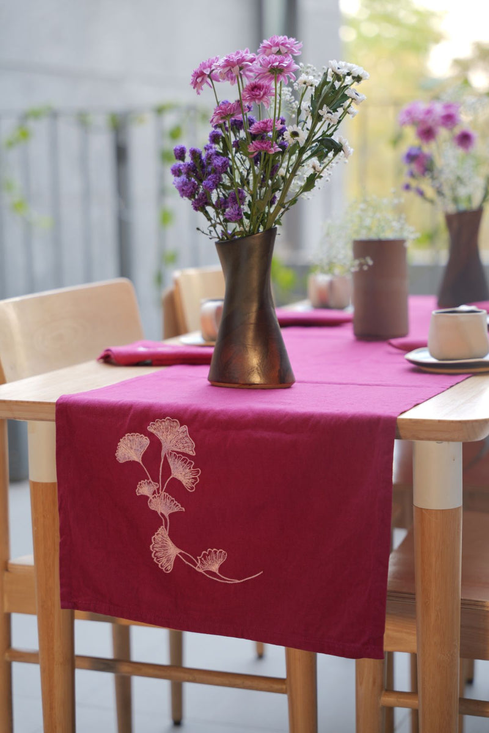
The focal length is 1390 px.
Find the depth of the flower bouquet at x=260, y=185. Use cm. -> 150.7 centimetres.
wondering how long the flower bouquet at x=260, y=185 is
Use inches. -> 15.1 inches.
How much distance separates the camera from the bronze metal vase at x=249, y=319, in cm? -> 153.0 centimetres.
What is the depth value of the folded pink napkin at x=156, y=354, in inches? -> 68.0 inches.
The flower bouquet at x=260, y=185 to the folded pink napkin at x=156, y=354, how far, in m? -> 0.312 metres.
